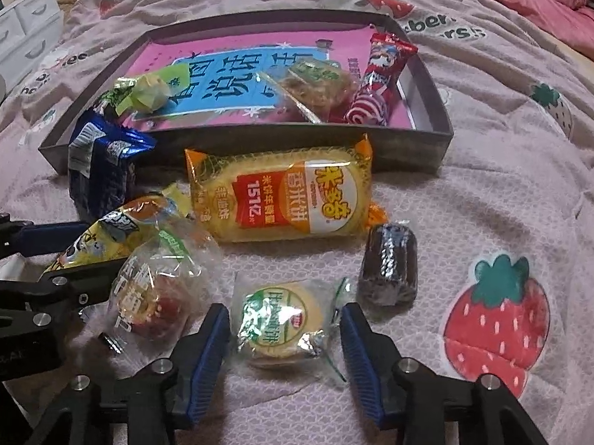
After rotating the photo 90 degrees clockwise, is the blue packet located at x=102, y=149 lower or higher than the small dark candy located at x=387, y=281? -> higher
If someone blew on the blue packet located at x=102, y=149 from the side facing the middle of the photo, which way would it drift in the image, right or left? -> left
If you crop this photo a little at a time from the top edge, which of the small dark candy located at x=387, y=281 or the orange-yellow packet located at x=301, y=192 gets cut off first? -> the orange-yellow packet
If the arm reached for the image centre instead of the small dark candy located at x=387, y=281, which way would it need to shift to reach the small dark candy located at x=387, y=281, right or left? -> right
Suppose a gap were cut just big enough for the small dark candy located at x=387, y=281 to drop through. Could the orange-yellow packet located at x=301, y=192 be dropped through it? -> no
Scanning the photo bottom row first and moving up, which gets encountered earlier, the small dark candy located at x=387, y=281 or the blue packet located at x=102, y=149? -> the small dark candy
